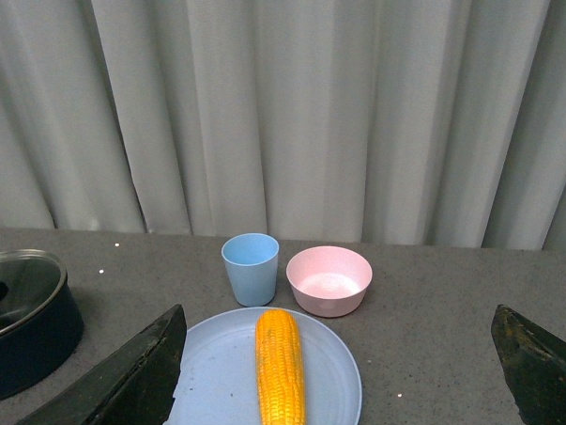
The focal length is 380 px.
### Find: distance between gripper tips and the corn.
approximately 29.9 cm

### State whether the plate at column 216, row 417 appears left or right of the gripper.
left

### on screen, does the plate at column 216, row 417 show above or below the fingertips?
below

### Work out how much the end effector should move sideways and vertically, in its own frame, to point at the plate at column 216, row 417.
left by 9.6 cm, then down by 28.9 cm

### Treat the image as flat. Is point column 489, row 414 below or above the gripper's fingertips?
below

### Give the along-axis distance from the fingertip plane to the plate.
approximately 15.8 cm

